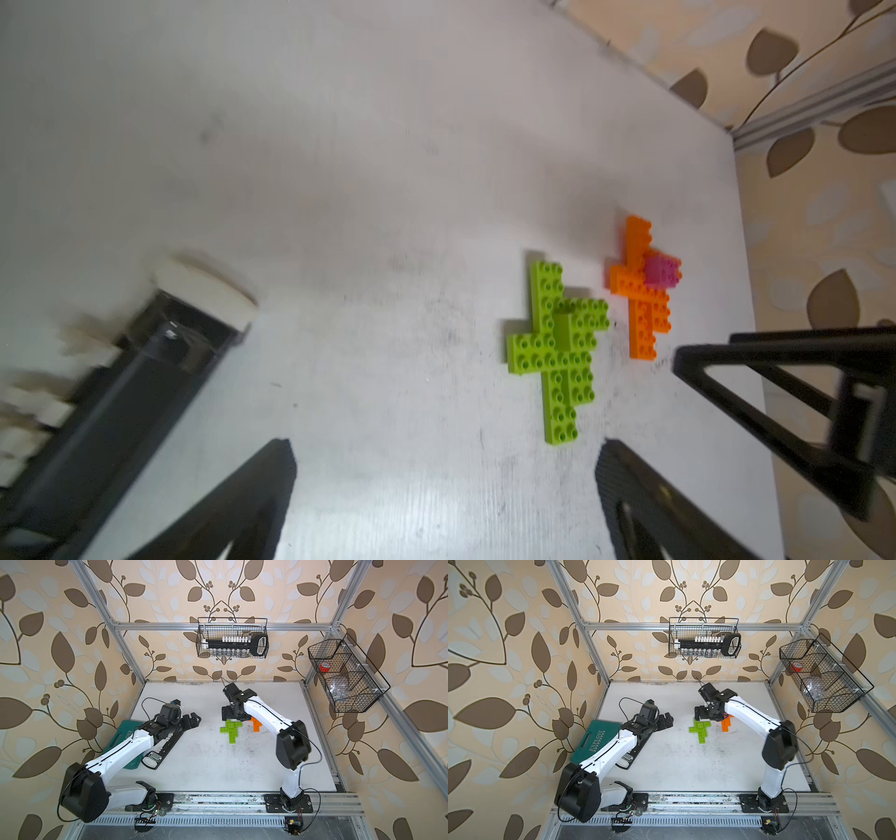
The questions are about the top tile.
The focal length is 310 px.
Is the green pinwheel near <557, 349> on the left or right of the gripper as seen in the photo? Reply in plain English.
Horizontally, the green pinwheel near <557, 349> is offset from the gripper to the right.
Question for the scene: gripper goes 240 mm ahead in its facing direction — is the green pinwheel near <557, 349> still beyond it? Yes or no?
no
